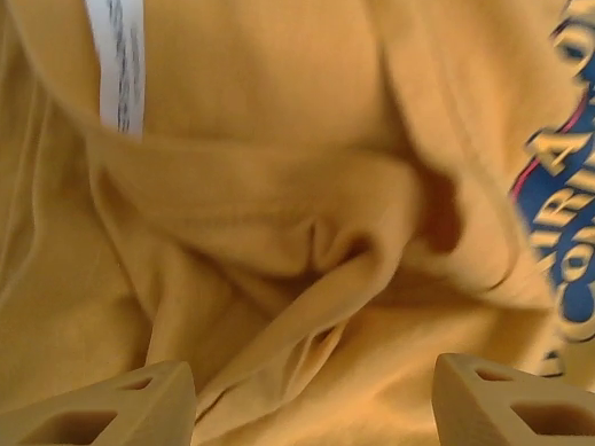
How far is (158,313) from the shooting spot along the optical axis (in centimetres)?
12.5

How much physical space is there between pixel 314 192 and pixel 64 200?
0.068 meters

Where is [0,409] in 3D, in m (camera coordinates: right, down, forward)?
(-0.075, 0.047, 0.115)

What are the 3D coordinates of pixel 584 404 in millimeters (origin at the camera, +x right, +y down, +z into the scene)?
(45, 28, 69)

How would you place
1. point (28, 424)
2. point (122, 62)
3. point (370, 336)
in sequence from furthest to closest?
1. point (370, 336)
2. point (122, 62)
3. point (28, 424)

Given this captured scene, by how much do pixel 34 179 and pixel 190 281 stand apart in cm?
4.9

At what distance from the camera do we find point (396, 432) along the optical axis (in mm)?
159

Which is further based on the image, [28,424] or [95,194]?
[95,194]

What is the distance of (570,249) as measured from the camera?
7.88 inches

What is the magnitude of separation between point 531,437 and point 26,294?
117 mm

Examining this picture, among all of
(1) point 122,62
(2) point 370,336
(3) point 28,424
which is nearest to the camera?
(3) point 28,424

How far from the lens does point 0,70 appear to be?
112 mm

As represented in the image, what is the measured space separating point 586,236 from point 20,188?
22.4 centimetres

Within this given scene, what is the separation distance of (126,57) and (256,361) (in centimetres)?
8.5

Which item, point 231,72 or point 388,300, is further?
point 388,300

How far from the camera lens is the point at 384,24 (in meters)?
0.127

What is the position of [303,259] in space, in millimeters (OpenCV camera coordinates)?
(2, 11, 129)

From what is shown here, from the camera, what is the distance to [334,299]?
4.69 inches

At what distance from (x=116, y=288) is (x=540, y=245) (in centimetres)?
17.1

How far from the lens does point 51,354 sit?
0.118 meters

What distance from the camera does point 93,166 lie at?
11.8cm

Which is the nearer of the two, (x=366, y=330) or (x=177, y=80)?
(x=177, y=80)

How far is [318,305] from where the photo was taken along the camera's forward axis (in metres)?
0.120
